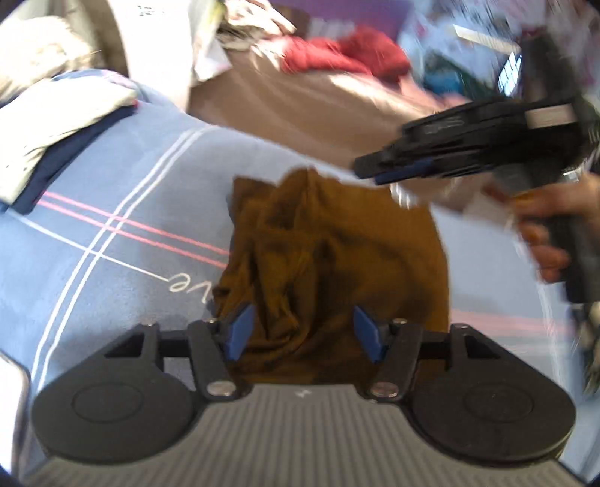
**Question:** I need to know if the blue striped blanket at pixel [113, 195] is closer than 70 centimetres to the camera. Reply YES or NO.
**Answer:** YES

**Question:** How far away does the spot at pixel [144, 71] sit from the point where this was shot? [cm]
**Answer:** Around 51.6 centimetres

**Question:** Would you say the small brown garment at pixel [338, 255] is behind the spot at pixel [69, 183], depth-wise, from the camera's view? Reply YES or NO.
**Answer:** NO

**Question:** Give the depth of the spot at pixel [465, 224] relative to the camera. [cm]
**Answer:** Around 40.4 centimetres

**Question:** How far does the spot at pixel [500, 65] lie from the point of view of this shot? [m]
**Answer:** Around 2.388 metres

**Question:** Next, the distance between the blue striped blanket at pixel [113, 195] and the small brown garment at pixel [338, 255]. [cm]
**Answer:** Around 26.7 centimetres

